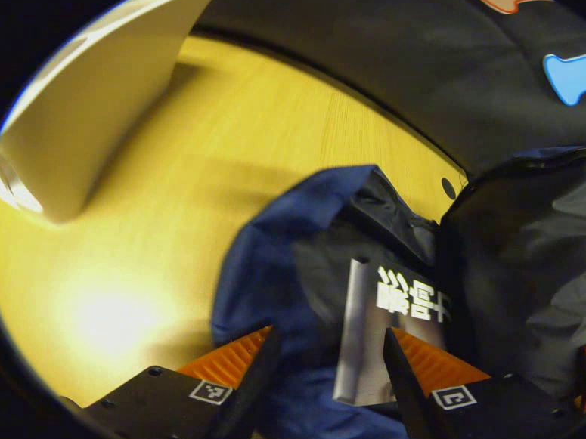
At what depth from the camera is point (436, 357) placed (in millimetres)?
87

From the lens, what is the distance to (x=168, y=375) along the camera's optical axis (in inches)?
2.76

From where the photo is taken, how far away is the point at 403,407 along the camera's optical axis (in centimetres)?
6.7

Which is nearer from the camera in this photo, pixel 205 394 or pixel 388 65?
pixel 205 394

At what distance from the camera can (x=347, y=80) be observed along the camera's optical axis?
34.9cm

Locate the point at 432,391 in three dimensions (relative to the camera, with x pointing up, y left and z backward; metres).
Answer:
(-0.074, -0.048, -0.058)

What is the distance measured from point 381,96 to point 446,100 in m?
0.12

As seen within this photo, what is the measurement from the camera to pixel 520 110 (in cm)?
25.8

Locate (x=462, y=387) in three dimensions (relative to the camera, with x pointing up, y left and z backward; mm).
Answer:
(-72, -59, -52)

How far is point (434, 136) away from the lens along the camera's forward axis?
42.6 cm

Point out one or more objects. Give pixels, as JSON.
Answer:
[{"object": "pale cream box-like bookshelf", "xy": [96, 98]}]

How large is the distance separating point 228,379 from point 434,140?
1.840 ft

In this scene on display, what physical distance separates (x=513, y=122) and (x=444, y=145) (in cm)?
17.7

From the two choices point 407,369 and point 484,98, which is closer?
point 407,369

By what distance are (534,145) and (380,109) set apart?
1.231 feet

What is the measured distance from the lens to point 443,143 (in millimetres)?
438

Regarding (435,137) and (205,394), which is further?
(435,137)

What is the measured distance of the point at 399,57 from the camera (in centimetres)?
26.9
